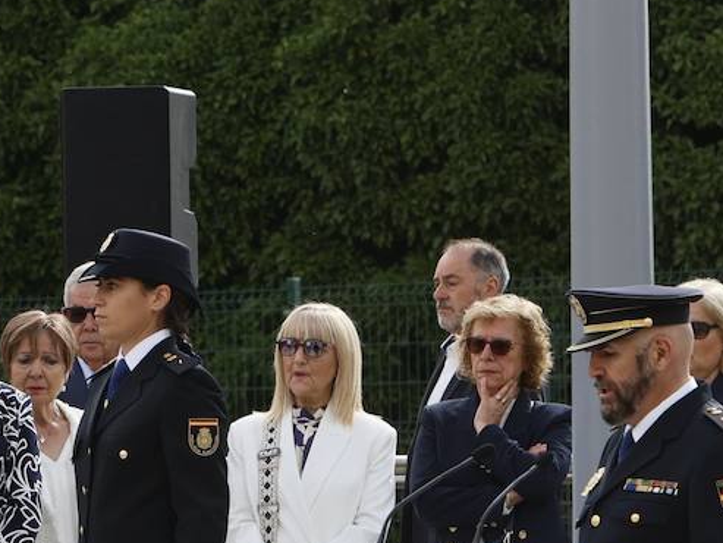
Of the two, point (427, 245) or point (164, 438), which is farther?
point (427, 245)

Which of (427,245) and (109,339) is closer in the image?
(109,339)

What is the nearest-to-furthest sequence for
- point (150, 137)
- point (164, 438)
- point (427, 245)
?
point (164, 438)
point (150, 137)
point (427, 245)

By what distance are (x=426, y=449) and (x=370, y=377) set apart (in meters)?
13.3

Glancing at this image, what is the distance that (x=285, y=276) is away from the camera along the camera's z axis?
132 ft

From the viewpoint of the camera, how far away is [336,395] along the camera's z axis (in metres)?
21.2

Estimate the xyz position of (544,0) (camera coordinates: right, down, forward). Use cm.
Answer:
(132, -195, 4091)

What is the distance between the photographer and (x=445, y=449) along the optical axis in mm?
19693

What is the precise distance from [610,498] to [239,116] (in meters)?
28.4

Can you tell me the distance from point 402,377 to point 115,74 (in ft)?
32.3

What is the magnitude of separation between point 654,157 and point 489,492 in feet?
72.0

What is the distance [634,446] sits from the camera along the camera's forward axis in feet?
43.2

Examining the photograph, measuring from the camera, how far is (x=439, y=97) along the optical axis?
4042cm

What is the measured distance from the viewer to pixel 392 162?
4074 centimetres

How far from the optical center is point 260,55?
137ft

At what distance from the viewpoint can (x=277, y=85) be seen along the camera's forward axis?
1634 inches

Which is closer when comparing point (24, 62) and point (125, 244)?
point (125, 244)

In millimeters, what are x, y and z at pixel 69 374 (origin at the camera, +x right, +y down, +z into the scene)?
(-1212, 429, 23404)

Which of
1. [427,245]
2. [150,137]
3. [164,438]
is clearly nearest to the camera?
[164,438]

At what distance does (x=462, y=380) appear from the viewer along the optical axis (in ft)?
66.8

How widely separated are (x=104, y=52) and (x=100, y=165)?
73.1 feet

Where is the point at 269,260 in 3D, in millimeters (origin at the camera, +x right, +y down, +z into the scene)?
(-670, -80, 40931)

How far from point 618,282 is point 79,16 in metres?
26.8
